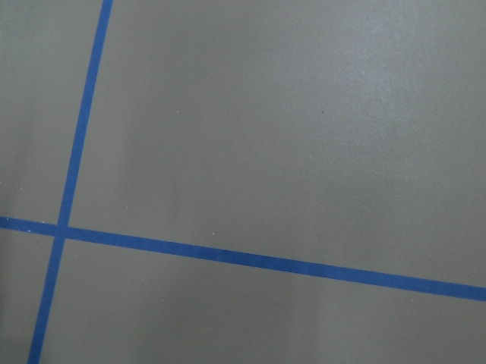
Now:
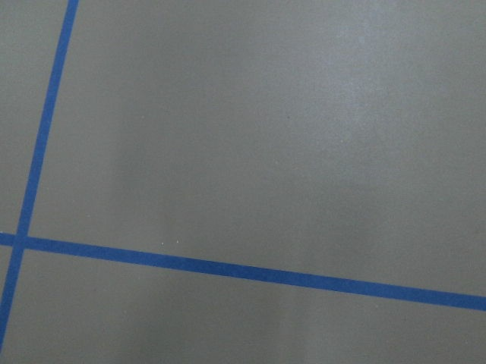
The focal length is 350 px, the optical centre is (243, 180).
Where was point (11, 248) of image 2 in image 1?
[52, 237]
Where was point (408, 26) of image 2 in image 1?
[444, 21]
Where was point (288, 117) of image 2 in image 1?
[322, 113]
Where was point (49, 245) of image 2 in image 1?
[89, 235]
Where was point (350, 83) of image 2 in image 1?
[384, 78]
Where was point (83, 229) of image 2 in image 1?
[121, 220]
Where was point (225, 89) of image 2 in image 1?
[258, 85]
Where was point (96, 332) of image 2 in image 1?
[134, 319]
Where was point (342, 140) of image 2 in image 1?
[376, 136]
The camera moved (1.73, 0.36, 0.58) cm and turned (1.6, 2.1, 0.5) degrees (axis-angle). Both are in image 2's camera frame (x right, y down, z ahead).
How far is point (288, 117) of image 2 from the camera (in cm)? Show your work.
Match in image 1: (322, 113)
Lens distortion: small
With the camera's turn undone = (322, 113) rotated by (-1.6, -2.1, -0.5) degrees = (308, 123)
Shift in x = 308 - 288 = 20 px
Pixels from centre = 308 - 243 = 65 px
Depth = (focal length · move right - pixels from centre · move ahead) / shift = (350 · 1.73 - 65 · 0.58) / 20 = (605.5 - 37.7) / 20 = 567.8 / 20 = 28.4 cm
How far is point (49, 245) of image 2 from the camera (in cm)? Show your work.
Match in image 1: (89, 235)
Lens distortion: small
With the camera's turn undone = (89, 235) rotated by (-1.6, -2.1, -0.5) degrees = (73, 248)
Shift in x = 73 - 49 = 24 px
Pixels from centre = 73 - 243 = -170 px
Depth = (focal length · move right - pixels from centre · move ahead) / shift = (350 · 1.73 - (-170) · 0.58) / 24 = (605.5 - (-98.6)) / 24 = 704.1 / 24 = 29.3 cm
